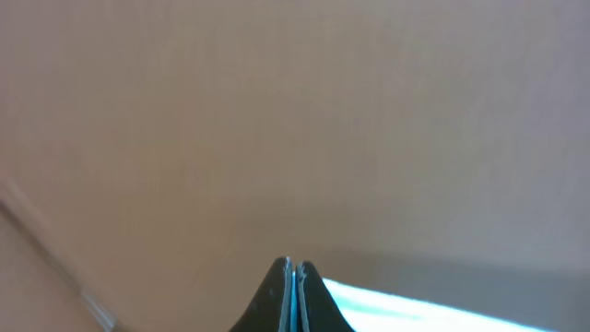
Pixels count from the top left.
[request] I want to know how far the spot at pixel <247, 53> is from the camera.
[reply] The camera is 23.9 centimetres from the spot at pixel <247, 53>.
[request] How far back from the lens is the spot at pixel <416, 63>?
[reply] Looks like 22.6 centimetres.
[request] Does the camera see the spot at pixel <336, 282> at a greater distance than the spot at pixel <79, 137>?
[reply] yep
